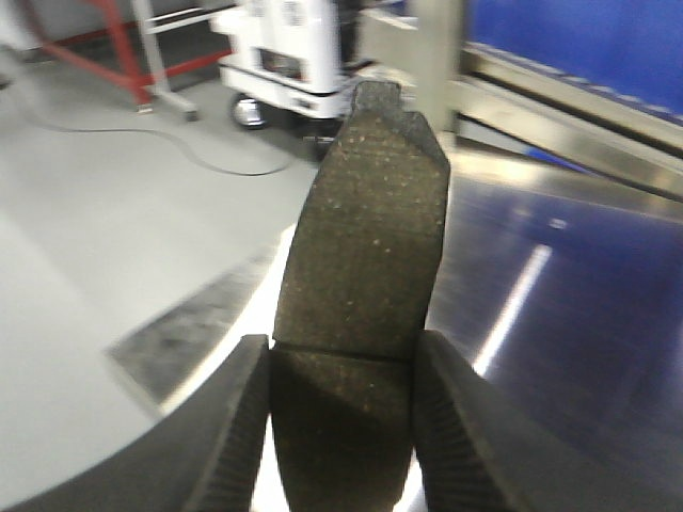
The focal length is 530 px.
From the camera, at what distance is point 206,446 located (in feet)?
0.26

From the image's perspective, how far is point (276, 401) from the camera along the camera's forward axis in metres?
0.12

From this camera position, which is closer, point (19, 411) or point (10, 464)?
point (10, 464)

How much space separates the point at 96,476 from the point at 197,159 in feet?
8.00

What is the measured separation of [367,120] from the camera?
0.385 ft

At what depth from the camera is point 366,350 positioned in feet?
0.39

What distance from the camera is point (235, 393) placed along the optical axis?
9.2cm

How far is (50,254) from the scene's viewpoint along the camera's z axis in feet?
6.19

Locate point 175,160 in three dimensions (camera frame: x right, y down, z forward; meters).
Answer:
(-0.751, -0.356, 2.406)

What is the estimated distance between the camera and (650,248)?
1.742 feet

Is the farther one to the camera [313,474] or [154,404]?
[154,404]

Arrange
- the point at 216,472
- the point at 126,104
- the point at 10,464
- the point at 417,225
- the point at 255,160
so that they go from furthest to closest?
the point at 126,104, the point at 255,160, the point at 10,464, the point at 417,225, the point at 216,472

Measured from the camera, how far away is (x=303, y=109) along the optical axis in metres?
2.26

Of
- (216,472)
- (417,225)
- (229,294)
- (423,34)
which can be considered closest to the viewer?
(216,472)

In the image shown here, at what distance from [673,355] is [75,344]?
5.052 ft

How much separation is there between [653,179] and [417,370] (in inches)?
24.04

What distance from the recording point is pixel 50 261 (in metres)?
1.85

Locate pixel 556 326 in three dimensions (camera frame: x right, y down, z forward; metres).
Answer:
(0.184, 0.076, 0.453)

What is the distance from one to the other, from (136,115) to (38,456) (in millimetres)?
1997

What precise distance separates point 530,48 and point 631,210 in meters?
0.32

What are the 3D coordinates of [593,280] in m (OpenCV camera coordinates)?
(0.237, 0.039, 0.496)

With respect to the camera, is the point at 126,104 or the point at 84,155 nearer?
the point at 84,155

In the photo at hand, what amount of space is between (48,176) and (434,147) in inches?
102.38
